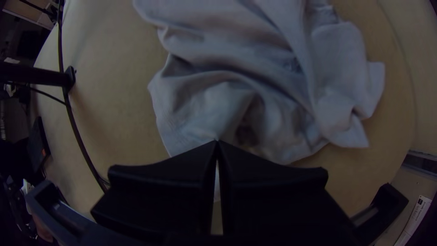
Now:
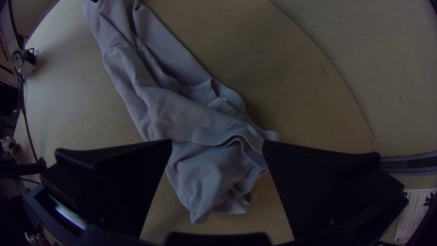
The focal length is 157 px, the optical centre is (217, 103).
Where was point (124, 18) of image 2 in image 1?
out of view
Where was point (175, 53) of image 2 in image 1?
out of view
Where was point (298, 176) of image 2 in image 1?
on the gripper
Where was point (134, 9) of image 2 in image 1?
out of view
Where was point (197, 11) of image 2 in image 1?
out of view
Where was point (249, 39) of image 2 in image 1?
out of view
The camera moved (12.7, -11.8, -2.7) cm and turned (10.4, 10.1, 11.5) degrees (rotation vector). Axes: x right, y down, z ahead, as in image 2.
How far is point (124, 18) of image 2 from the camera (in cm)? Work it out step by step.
In image 1: out of view, so can't triangulate
Depth by eye: about 23.2 cm
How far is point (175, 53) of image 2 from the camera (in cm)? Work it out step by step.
In image 1: out of view, so can't triangulate
Depth by eye: about 25.6 cm
